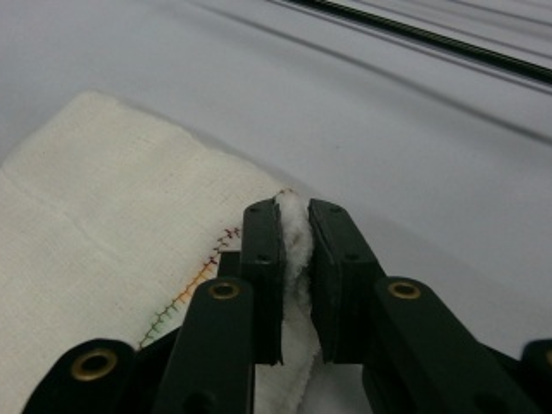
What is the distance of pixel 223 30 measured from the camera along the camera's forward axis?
0.192 metres

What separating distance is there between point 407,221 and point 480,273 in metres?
0.025

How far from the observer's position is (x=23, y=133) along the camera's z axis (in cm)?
17.4

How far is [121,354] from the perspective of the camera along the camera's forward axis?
0.054 metres

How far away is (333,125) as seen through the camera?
147 millimetres

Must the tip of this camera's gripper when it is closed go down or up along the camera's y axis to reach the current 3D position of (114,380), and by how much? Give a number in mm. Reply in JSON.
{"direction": "down", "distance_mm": 17}

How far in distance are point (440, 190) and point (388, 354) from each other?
0.251 feet

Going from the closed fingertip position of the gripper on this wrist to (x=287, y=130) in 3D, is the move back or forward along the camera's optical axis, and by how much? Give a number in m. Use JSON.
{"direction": "forward", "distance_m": 0.037}

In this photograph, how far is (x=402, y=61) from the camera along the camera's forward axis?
0.522 feet

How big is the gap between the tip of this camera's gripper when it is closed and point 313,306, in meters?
0.032

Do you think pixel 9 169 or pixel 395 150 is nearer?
pixel 395 150

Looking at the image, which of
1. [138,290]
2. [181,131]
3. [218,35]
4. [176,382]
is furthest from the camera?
[218,35]

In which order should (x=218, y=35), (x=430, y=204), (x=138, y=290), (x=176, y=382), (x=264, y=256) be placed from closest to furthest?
(x=176, y=382) → (x=264, y=256) → (x=138, y=290) → (x=430, y=204) → (x=218, y=35)

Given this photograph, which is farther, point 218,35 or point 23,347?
point 218,35

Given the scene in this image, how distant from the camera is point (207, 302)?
6.2 centimetres

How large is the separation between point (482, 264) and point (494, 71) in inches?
3.26

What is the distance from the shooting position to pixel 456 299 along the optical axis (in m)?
0.106

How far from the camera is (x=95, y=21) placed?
21.9 cm

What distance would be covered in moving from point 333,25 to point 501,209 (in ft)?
0.377

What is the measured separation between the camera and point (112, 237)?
0.340 feet

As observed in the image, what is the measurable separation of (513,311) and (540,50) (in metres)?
0.108

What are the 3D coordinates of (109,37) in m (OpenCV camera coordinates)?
(-0.094, -0.096, 0.207)

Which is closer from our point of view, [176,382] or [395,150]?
[176,382]

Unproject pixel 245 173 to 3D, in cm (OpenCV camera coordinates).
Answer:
(-1.0, -1.1, 12.1)

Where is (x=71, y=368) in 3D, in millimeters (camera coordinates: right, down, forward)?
(-29, 23, 51)

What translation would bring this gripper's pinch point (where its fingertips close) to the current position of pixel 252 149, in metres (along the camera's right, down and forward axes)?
(-0.013, -0.029, 0.034)
